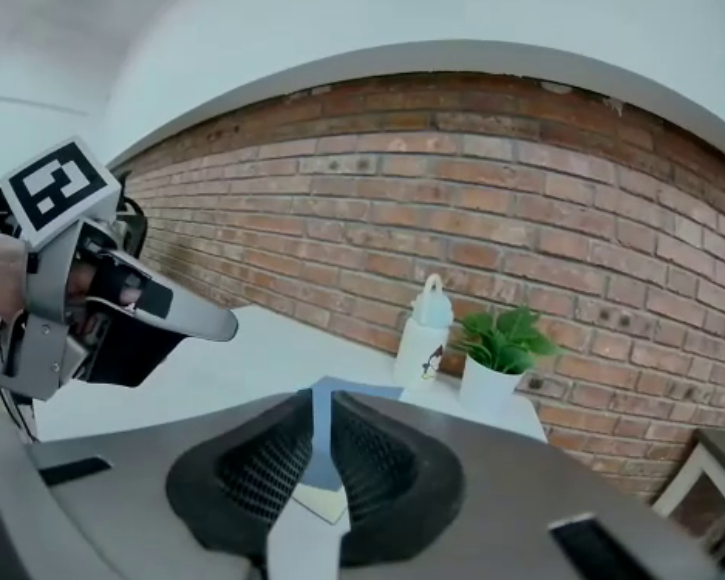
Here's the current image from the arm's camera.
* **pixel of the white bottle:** (x=425, y=333)
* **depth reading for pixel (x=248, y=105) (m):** 0.665
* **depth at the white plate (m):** no white plate in view
